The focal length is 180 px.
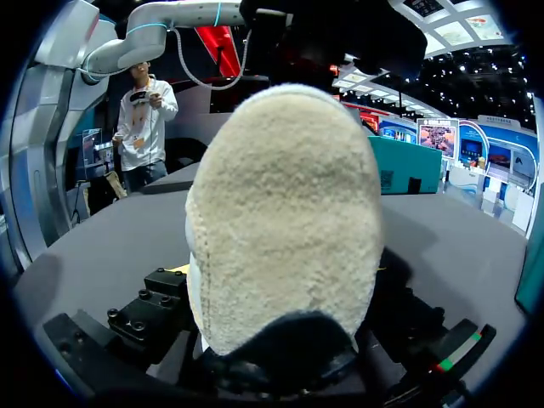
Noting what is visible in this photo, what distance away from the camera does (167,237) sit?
19.9 cm

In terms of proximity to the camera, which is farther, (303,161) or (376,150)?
(376,150)

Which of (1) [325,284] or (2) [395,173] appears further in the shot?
(2) [395,173]

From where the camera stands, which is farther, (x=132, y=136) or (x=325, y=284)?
(x=132, y=136)

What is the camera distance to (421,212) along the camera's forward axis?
27.9cm

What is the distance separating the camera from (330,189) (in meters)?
0.05

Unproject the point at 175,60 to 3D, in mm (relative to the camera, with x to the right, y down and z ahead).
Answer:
(-1825, -2519, 2259)

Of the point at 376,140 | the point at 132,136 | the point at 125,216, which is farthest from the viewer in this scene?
the point at 132,136

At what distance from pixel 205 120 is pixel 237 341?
277.5 centimetres

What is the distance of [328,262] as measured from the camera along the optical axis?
0.154ft

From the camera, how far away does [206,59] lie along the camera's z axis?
2.56 m

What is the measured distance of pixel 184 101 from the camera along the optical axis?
2.24 m

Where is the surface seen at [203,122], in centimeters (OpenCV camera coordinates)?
(-103.6, -108.5, 236.2)

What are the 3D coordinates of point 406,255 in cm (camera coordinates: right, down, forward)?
(15.4, 6.9, 15.9)

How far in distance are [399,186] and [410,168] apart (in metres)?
0.06

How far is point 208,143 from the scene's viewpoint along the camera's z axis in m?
2.44

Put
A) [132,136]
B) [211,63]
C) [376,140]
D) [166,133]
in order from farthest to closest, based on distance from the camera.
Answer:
[211,63]
[166,133]
[132,136]
[376,140]

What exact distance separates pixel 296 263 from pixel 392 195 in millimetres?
446

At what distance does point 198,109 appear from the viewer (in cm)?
230.2

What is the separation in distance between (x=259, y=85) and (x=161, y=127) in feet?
5.79

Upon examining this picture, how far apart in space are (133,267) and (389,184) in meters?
0.51

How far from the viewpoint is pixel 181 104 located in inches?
88.45
